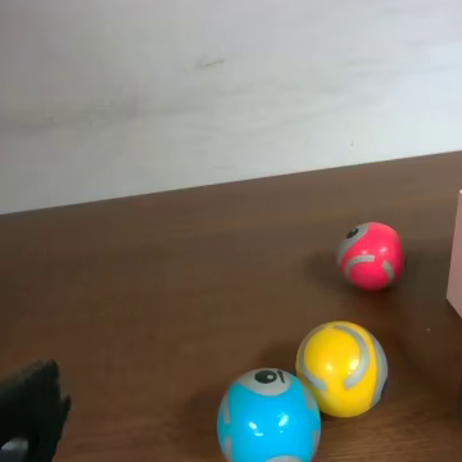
**Regarding the picture, is the red ball located at x=370, y=252 down or up from the yellow ball located at x=340, y=354? Format: JSON**
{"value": "up"}

**Is the red ball located at x=370, y=252 more than 0.031 m wide from edge to edge? Format: JSON**
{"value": true}

**Horizontally speaking, does the yellow ball located at x=340, y=354 need to move left or right to be in the middle of the image? Format: JSON**
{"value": "left"}

